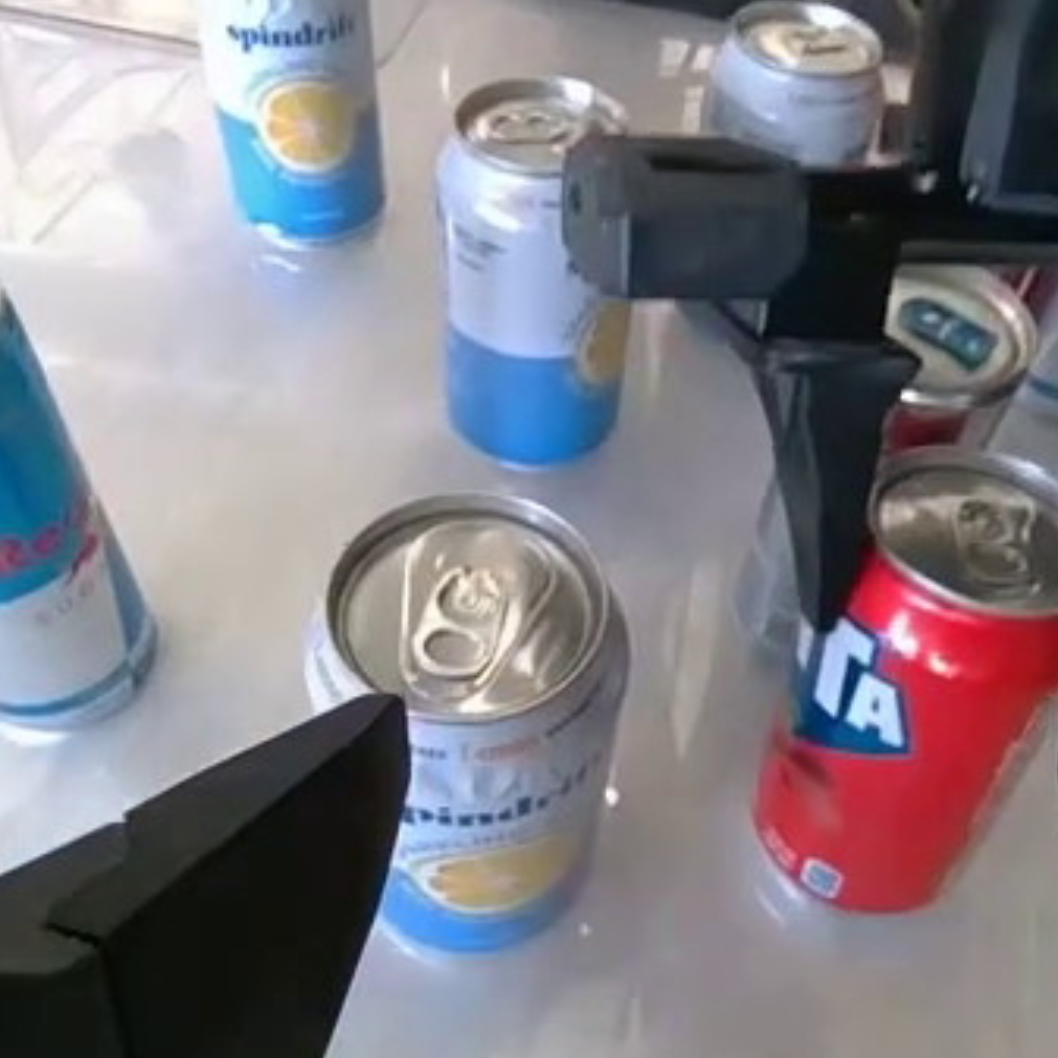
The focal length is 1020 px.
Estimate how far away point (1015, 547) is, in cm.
22.3
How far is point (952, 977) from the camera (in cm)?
29.2
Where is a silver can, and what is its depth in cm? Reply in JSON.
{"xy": [472, 626], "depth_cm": 19.9}
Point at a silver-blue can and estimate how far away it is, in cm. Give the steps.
Position in the image: (535, 328)
Edge pixels: (527, 79), (540, 465)
Span in the image = √((540 − 527)² + (465 − 79)²) = 386 px
True span ≈ 13.0 cm
Distance from the camera = focal length × true span ÷ span in the image = 1020 × 13.0 ÷ 386 = 34.4 cm
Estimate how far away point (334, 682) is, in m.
0.190
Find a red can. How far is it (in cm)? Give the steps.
Position in the image: (968, 632)
Edge pixels: (828, 634), (1023, 728)
Span in the image = √((1023 − 828)² + (728 − 634)²) = 216 px
True span ≈ 4.8 cm
Distance from the camera = focal length × true span ÷ span in the image = 1020 × 4.8 ÷ 216 = 22.7 cm
